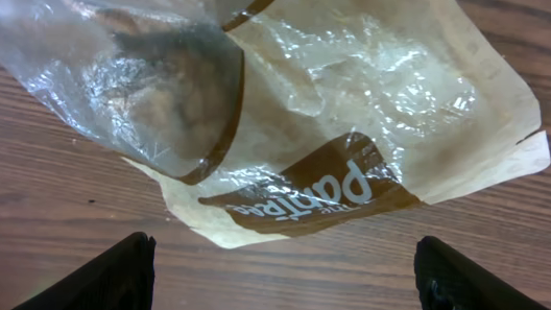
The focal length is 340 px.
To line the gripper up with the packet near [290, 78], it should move 0.1 cm left and 4.4 cm up.
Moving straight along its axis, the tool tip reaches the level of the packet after 2.0 cm.
